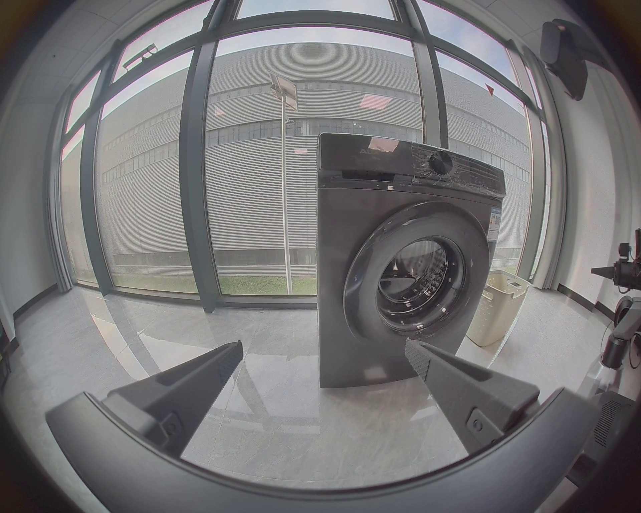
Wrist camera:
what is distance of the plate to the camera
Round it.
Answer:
not in the image
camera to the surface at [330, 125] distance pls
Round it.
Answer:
approximately 33 inches
